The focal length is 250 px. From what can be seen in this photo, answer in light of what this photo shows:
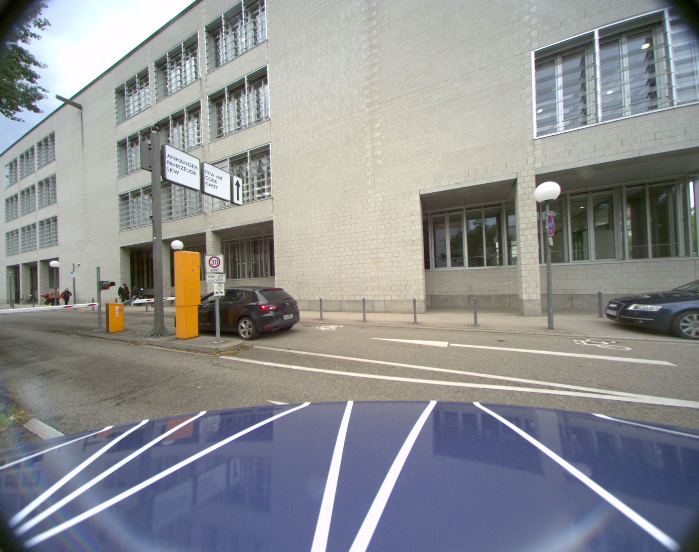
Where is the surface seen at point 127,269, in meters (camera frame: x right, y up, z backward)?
(-18.06, 0.74, -19.81)

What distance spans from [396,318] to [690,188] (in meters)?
11.9

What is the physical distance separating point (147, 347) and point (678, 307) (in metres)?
12.7

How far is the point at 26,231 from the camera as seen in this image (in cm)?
2865

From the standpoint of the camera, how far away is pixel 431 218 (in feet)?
40.7

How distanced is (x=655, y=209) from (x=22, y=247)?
54821mm

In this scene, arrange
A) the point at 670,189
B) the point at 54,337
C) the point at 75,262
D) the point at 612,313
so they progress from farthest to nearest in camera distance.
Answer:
the point at 75,262 → the point at 670,189 → the point at 54,337 → the point at 612,313

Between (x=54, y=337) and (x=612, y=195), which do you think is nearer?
(x=54, y=337)

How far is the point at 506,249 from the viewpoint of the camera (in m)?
13.2

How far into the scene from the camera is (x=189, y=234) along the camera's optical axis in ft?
51.6

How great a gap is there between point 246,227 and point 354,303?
25.3 ft

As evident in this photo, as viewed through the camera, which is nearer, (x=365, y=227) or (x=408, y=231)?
(x=408, y=231)

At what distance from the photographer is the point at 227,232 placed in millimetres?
14883

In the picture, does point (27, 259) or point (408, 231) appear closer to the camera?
point (408, 231)

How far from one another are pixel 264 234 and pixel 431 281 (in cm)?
1094

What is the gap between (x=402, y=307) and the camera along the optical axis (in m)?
10.1

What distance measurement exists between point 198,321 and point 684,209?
16128 millimetres

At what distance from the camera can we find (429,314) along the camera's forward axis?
436 inches

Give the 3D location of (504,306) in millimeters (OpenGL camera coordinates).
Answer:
(6734, -1237, -10792)

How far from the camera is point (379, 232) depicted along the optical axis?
410 inches

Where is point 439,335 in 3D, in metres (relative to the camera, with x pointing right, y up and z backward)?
(2.68, -1.70, -7.40)

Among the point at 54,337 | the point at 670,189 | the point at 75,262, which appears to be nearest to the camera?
the point at 54,337

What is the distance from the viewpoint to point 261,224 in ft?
43.3
